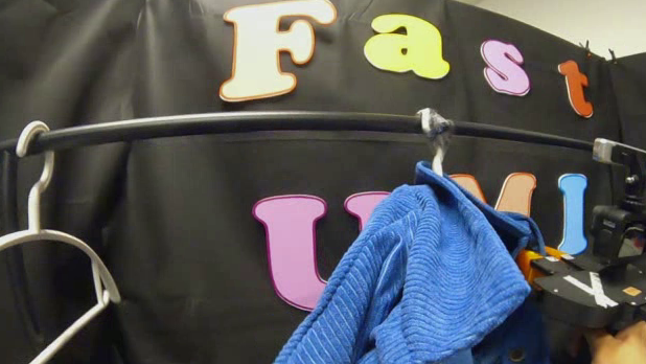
How far away from the viewer does the black rail located at (249, 123) sit? (Unit: cm) No need to be exact. Number only. Answer: 23
How far away from the viewer does pixel (593, 110) sit? (Unit: cm) No need to be exact. Number only. Answer: 92
How far away from the viewer does pixel (594, 22) sit? (Unit: cm) No need to be exact. Number only. Answer: 105
How far away from the viewer does pixel (544, 19) sit? (Unit: cm) No need to be exact. Number only. Answer: 132
